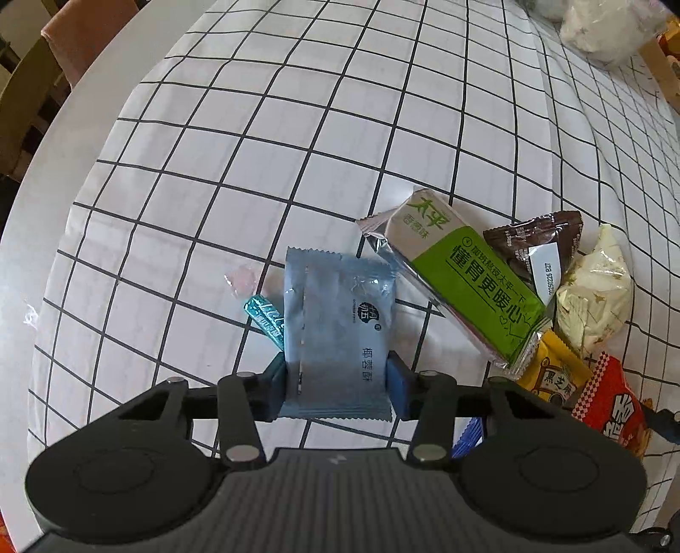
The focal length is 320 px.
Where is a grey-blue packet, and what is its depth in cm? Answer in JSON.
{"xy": [338, 300], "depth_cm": 14.2}
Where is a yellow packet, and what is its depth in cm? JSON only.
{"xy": [556, 373], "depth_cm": 14.6}
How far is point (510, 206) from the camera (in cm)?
18.8
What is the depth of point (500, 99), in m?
0.205
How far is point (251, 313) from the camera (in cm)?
16.5
